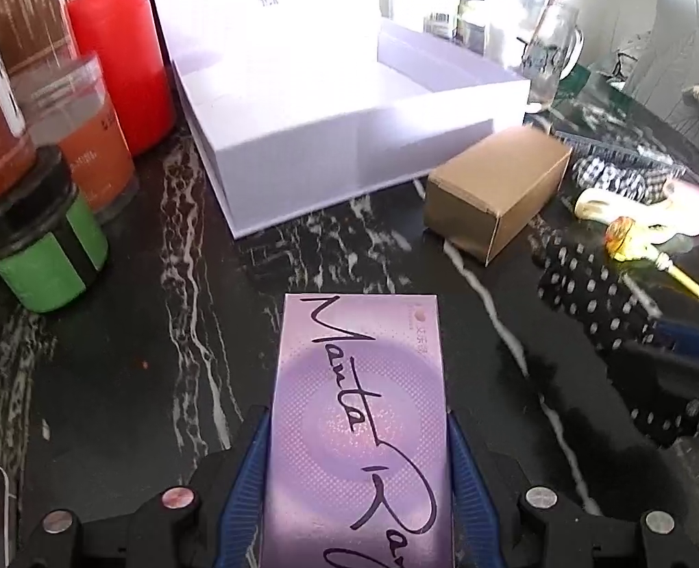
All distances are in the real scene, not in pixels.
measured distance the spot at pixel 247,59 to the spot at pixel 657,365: 407 millimetres
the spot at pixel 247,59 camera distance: 363 millimetres
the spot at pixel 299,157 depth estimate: 223 millimetres
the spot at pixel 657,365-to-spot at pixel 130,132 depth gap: 187 millimetres
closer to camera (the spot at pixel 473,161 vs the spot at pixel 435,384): the spot at pixel 435,384
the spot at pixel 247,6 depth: 352 millimetres
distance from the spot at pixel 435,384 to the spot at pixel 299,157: 154 millimetres
